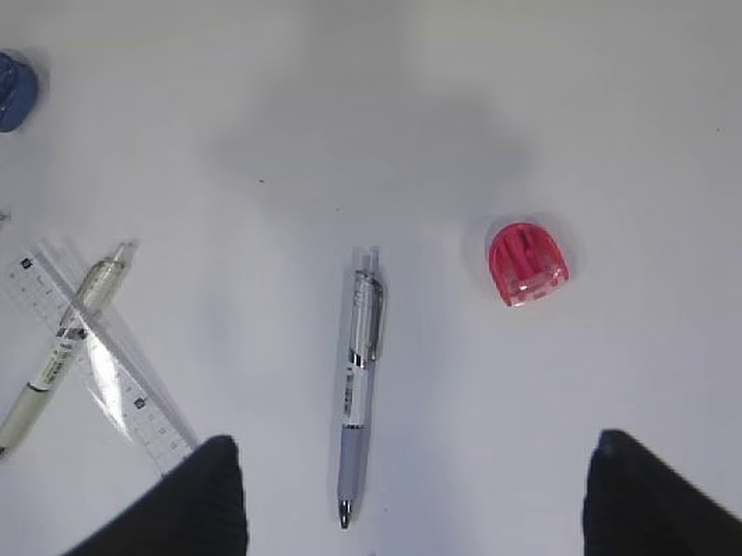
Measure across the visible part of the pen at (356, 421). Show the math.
True size ≈ 15.2 cm
Edges: (347, 527), (372, 249)
Apparent size = √((372 − 347)² + (527 − 249)²) = 279 px
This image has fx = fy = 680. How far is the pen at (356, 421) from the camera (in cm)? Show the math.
Depth = focal length × true size ÷ apparent size = 680 × 15.2 ÷ 279 = 37.0 cm
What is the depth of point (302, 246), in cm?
38.4
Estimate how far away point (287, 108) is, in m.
0.39
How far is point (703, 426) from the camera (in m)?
0.36
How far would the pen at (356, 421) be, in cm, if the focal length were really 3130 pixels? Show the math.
Depth = focal length × true size ÷ apparent size = 3130 × 15.2 ÷ 279 = 170.5 cm
